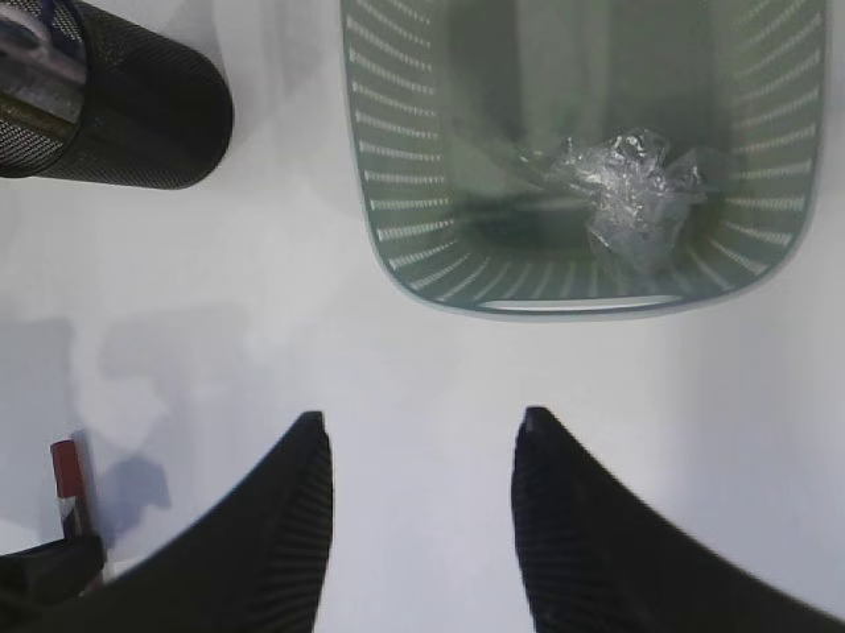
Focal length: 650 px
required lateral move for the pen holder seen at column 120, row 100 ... left
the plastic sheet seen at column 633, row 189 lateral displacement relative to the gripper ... right 3 inches
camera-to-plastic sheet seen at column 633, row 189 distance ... 10 inches
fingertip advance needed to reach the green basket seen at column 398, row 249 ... 5 inches
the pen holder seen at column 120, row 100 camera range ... 11 inches
